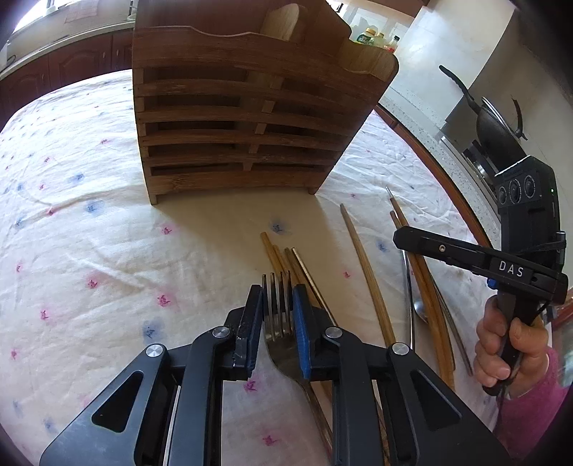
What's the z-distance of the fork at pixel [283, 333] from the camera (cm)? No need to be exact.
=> About 12 cm.
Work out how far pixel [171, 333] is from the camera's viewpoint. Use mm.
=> Depth: 101 mm.
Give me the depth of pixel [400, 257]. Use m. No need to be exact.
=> About 0.19 m from the camera.
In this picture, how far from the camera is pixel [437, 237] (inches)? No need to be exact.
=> 5 in from the camera.
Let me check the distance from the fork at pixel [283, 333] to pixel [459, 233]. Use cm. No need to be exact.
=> Around 35 cm.
